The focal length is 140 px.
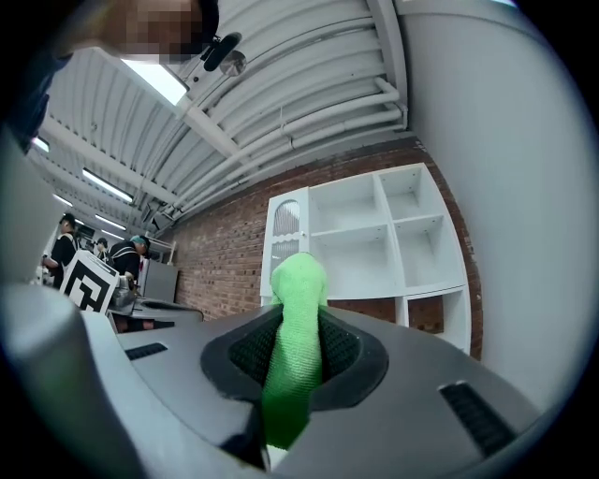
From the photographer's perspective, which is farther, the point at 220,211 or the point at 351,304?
the point at 220,211

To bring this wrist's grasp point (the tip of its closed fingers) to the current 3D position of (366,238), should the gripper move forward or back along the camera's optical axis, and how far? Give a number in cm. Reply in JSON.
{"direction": "forward", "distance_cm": 65.9}

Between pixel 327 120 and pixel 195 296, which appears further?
pixel 195 296

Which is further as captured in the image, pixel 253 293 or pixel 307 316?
pixel 253 293

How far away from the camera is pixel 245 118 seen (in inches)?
47.04

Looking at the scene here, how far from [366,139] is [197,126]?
1749mm

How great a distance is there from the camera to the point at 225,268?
4.849ft

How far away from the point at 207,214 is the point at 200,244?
1.775 ft

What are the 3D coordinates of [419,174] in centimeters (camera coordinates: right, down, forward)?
(70.3, -36.8, 63.4)

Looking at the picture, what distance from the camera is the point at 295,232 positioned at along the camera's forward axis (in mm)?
804

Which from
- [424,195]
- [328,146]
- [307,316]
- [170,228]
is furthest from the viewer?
[170,228]

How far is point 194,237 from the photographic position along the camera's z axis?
212.0 cm

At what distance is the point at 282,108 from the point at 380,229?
1406 millimetres

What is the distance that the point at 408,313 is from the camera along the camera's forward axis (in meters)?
0.64

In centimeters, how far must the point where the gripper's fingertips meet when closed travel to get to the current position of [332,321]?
3.8

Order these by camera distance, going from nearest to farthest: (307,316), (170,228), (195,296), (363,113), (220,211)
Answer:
(307,316) → (363,113) → (195,296) → (220,211) → (170,228)

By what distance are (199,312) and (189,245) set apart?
263.2cm

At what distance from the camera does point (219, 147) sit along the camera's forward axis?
1330 mm

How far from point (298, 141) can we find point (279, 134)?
0.611 feet

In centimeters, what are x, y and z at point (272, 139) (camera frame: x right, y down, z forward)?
(-24.5, -91.6, 115.7)

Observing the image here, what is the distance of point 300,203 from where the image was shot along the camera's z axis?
33.54 inches

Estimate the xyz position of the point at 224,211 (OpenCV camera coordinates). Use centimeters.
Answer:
(-108.2, -37.2, 188.6)

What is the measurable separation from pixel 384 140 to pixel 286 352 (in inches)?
66.56

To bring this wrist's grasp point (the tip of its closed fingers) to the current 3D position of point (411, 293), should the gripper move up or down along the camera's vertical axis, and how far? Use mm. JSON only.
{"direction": "down", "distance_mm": 175}

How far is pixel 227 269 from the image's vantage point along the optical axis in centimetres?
144.8

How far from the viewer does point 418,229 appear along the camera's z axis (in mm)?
639

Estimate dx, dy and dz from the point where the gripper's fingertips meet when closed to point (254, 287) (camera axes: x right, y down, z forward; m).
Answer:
(-0.403, 0.405, 1.111)
